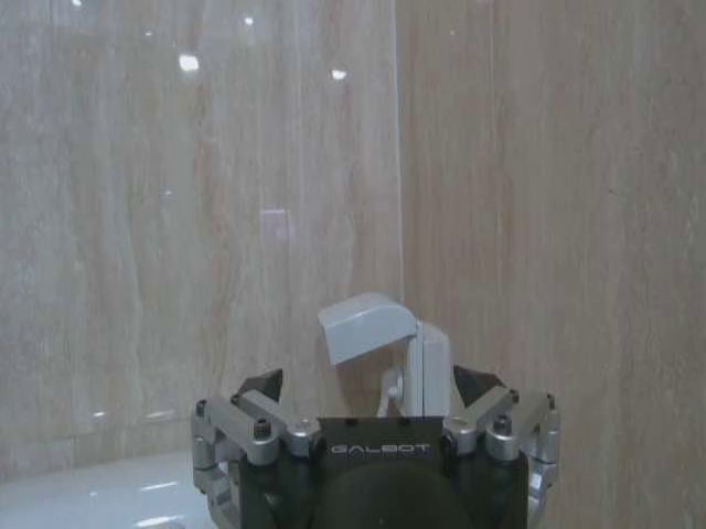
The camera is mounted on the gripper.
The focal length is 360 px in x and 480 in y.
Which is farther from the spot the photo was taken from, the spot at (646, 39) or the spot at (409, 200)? spot at (409, 200)
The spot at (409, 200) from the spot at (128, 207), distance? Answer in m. 0.35
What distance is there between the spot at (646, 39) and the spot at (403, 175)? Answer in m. 0.31
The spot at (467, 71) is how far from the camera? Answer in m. 0.35
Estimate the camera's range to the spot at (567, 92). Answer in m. 0.23
